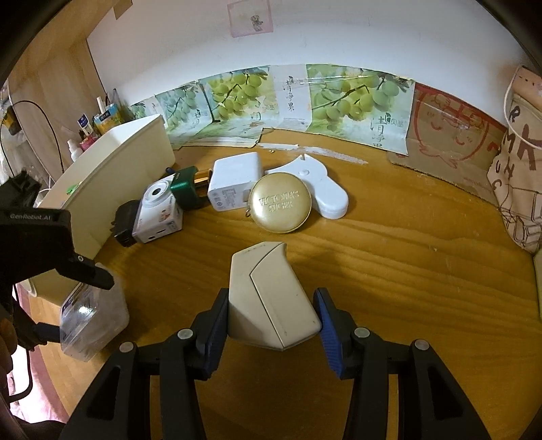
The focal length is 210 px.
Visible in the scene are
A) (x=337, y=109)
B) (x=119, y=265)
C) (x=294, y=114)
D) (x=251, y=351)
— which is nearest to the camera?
(x=251, y=351)

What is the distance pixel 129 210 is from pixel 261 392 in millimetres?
236

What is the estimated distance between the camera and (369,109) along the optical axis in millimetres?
241

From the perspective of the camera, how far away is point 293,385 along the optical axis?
4.41 inches

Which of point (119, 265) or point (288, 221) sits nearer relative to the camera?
point (288, 221)

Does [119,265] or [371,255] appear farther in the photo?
[119,265]

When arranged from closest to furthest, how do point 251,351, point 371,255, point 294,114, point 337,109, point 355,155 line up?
point 251,351
point 371,255
point 355,155
point 337,109
point 294,114

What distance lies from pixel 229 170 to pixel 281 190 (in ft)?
0.217

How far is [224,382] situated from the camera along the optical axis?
117mm

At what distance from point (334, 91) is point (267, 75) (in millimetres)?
110

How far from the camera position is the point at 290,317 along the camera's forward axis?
9.7cm

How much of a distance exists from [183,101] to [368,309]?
19.36 inches

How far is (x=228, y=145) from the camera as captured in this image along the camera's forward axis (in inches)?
11.61

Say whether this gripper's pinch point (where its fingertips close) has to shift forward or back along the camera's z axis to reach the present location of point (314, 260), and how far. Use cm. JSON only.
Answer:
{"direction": "forward", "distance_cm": 3.4}

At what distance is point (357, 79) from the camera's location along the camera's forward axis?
21.0 cm

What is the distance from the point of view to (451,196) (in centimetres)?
17.9

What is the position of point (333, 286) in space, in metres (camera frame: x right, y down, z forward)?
(0.044, 0.035, 0.149)

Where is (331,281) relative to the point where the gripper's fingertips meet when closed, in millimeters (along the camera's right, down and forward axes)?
(42, -5, 22)

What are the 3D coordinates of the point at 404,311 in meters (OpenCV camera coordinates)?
(0.097, 0.053, 0.127)

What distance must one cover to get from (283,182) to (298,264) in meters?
0.070

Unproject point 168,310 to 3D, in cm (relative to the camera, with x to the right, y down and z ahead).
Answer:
(-8.9, 6.0, 15.4)

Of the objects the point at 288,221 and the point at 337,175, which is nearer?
the point at 288,221

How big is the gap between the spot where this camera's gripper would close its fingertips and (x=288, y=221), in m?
0.066

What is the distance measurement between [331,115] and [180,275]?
0.307 metres

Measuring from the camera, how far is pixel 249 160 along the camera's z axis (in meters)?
0.206

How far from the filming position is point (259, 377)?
11.8 centimetres

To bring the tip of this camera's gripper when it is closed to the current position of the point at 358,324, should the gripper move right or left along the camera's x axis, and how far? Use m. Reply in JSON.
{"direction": "right", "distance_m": 0.057}
